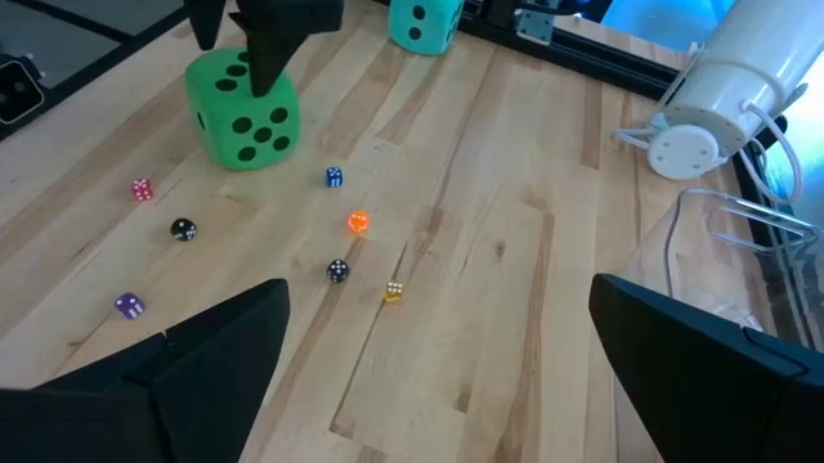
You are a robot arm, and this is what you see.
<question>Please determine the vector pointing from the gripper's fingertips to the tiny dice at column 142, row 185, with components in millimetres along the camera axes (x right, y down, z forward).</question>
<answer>(-234, -54, 239)</answer>
